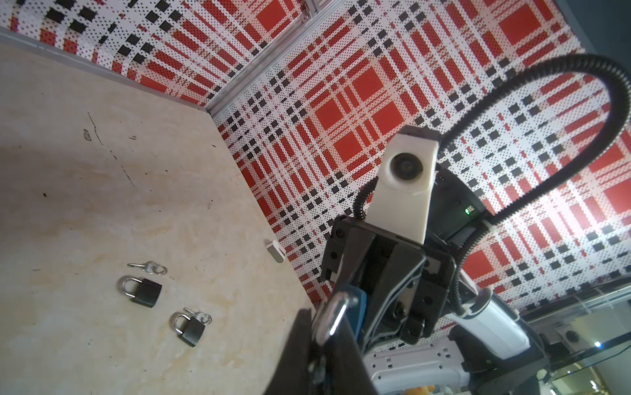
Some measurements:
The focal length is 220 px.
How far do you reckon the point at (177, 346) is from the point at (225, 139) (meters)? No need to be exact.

0.63m

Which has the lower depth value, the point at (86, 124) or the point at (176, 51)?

The point at (86, 124), I think.

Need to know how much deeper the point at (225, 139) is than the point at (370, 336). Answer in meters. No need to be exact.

About 0.68m further away.

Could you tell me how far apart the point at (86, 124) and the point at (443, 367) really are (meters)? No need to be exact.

About 0.73m, straight-line.

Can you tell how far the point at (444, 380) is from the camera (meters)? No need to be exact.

Depth: 0.38m.

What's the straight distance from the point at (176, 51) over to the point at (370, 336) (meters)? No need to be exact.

They're about 0.72m apart.

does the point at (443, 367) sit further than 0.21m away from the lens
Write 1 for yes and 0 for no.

1

